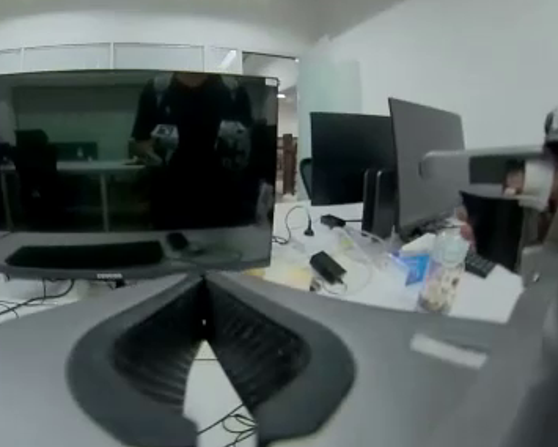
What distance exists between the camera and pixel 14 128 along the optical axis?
18.8 cm

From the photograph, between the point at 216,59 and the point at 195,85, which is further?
the point at 216,59

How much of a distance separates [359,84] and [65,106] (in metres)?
3.03

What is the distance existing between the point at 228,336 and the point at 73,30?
3.24 m

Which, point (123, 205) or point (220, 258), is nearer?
point (123, 205)

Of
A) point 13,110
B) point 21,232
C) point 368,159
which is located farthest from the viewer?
point 368,159

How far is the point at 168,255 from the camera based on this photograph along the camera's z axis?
0.39m

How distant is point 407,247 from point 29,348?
725 mm

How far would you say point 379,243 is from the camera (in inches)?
34.17

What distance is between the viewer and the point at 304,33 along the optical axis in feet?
9.13

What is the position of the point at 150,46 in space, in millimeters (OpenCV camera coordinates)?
(-1333, -1966, 1874)

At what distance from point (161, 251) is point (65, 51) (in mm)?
2942

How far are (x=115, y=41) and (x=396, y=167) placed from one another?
2.90 meters

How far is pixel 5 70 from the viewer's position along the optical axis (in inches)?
41.85

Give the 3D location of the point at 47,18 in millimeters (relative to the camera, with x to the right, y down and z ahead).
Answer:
(-2418, -2215, 1104)

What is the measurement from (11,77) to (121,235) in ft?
1.06

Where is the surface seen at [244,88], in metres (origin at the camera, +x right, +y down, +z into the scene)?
(-0.047, -0.221, 0.352)

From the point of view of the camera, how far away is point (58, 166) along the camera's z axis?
0.806ft

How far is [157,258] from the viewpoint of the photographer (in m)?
0.38

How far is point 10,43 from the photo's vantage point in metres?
0.96

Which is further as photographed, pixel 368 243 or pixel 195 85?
pixel 368 243

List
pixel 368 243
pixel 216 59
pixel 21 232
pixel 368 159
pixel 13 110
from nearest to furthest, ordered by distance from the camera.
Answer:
pixel 13 110, pixel 21 232, pixel 368 243, pixel 368 159, pixel 216 59

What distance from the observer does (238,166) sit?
0.39 meters
